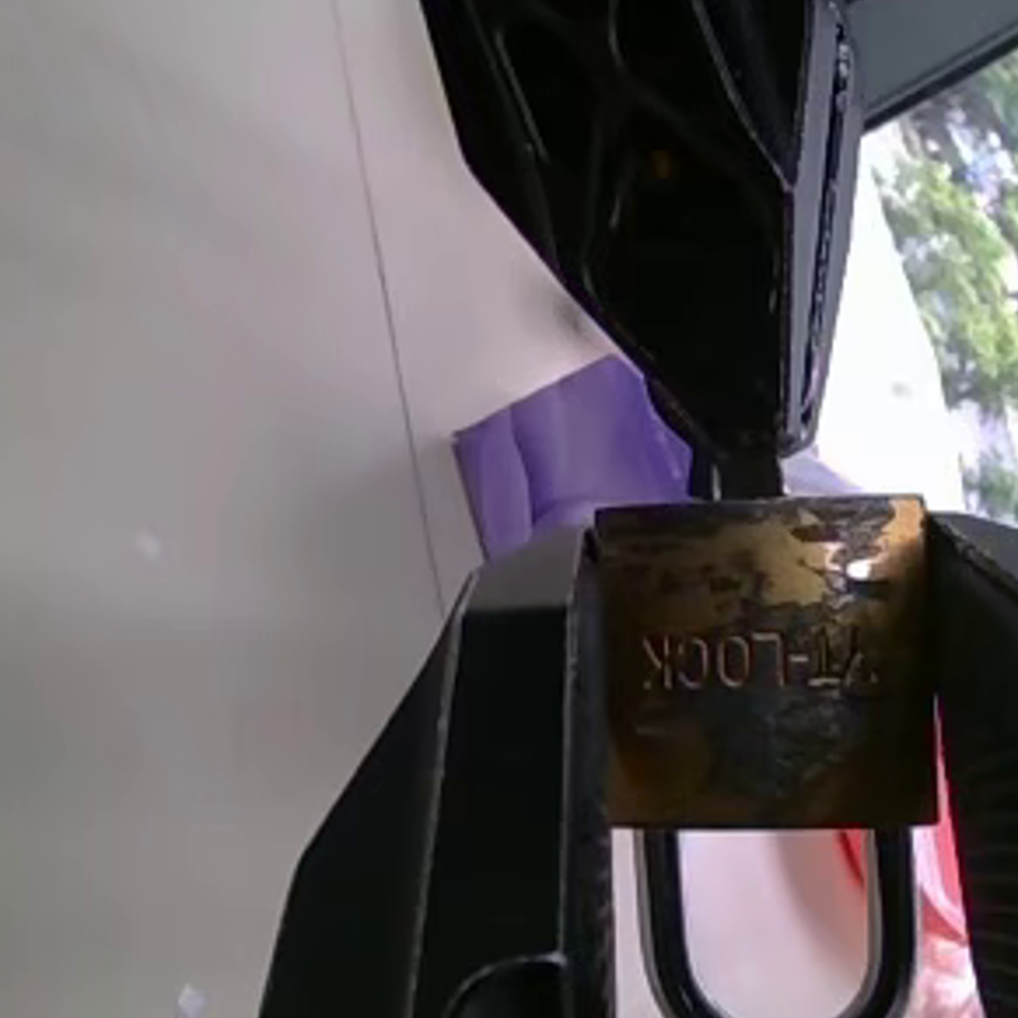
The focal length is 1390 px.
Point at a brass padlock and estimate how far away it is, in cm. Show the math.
Location: (764, 620)
Endpoints: (760, 500), (772, 825)
Span in the image = √((772 − 760)² + (825 − 500)²) = 325 px
Real span ≈ 2.3 cm
Distance = focal length × real span / span in the image = 1390 × 2.3 / 325 = 9.8 cm
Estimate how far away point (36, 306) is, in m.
0.288
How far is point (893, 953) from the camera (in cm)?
11.2
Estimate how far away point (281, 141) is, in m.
0.401
